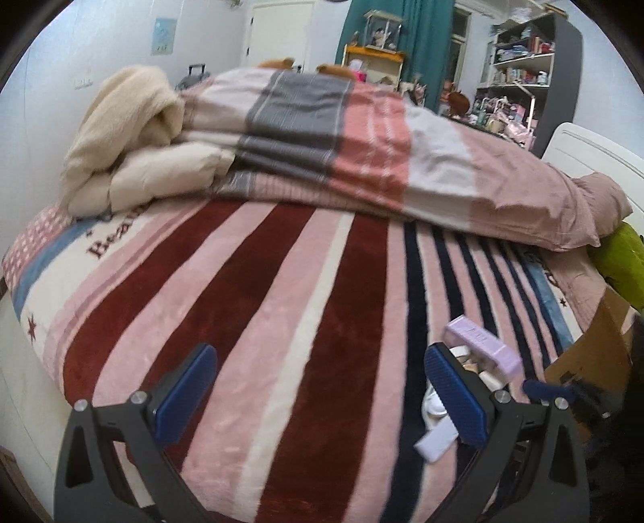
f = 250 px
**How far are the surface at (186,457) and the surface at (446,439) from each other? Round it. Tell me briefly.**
My estimate is 0.25 meters.

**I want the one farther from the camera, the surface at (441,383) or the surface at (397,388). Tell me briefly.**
The surface at (397,388) is further away.

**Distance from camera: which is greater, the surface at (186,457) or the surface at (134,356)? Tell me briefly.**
The surface at (134,356) is more distant.

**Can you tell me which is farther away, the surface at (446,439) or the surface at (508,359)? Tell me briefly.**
Probably the surface at (508,359).

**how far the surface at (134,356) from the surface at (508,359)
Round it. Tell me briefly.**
0.41 meters or so.

